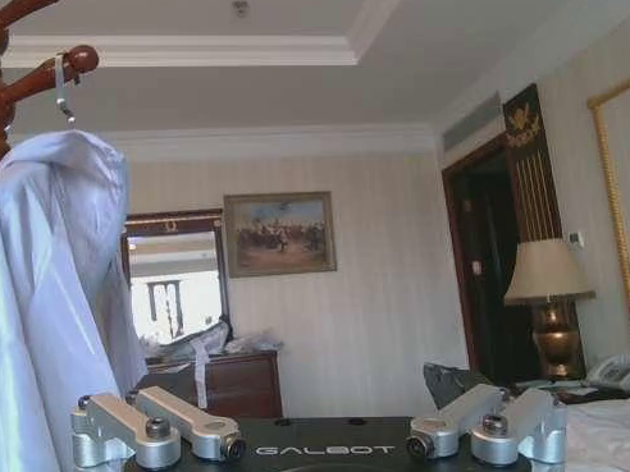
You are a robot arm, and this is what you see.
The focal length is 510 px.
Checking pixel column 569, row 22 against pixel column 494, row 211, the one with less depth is pixel column 569, row 22.
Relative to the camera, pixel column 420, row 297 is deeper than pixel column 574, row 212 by 4 feet.
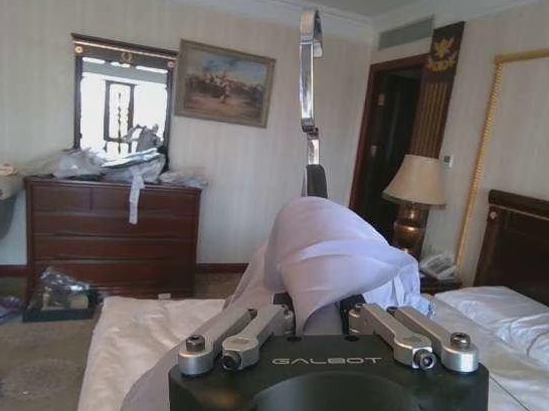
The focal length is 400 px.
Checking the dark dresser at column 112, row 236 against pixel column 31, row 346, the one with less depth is pixel column 31, row 346.
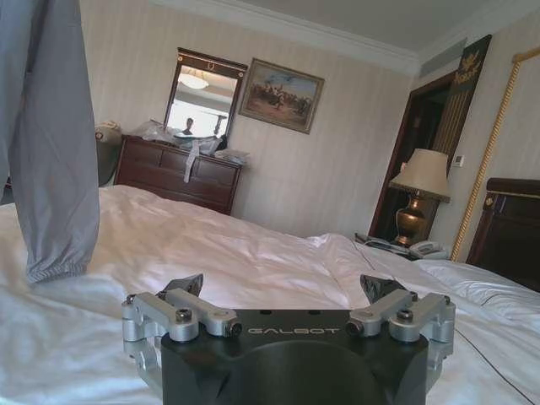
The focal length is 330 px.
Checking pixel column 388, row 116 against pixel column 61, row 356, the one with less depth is pixel column 61, row 356.
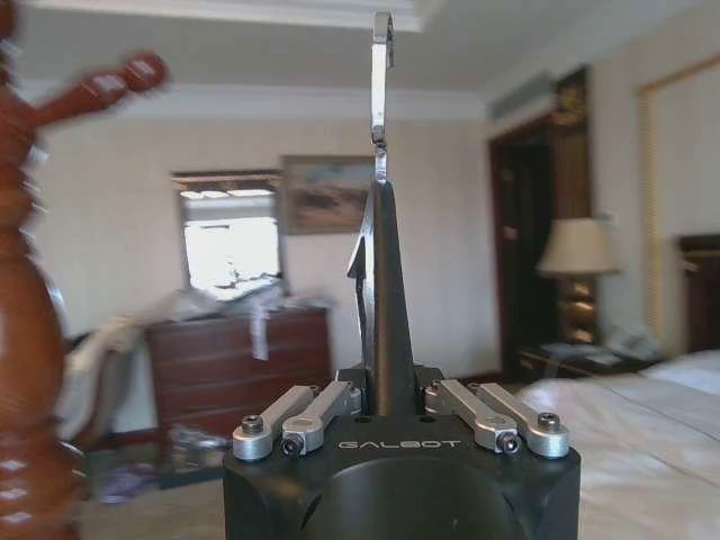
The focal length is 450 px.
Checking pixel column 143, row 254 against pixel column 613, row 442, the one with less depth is pixel column 613, row 442.
